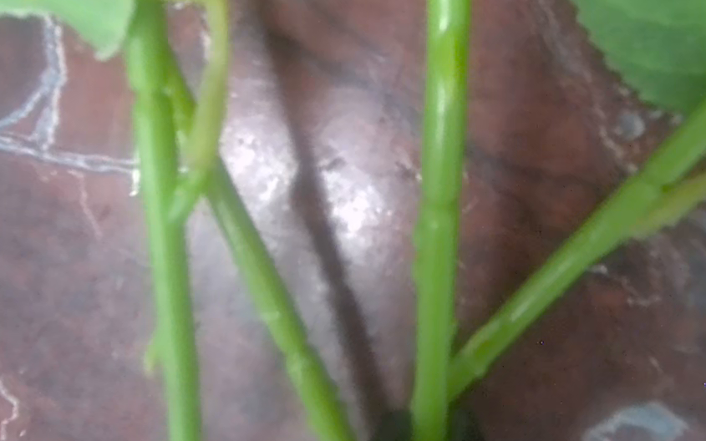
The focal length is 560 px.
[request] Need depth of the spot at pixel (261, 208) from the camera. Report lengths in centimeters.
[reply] 10.1 cm
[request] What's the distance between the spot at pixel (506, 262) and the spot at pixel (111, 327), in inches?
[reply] 3.1 in
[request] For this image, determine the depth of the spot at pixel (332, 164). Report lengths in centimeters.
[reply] 9.4 cm
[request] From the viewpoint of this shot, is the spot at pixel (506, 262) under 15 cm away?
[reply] yes
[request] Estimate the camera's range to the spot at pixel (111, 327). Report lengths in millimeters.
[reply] 121 mm
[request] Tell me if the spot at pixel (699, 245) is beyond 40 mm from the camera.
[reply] yes
